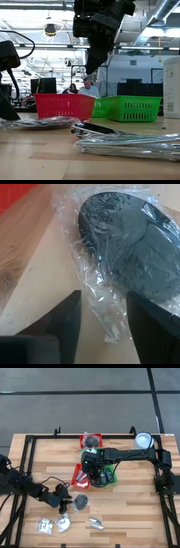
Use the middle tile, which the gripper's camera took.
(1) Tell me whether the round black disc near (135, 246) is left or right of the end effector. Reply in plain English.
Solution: Relative to the end effector, the round black disc near (135, 246) falls on the right.
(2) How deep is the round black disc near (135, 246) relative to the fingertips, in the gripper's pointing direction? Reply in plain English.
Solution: Along the tool axis, the round black disc near (135, 246) sits beyond the tool tip by 23 millimeters.
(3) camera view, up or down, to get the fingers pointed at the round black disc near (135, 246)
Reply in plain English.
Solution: Going by the hand-eye camera, the hand must shift toward the round black disc near (135, 246) up.
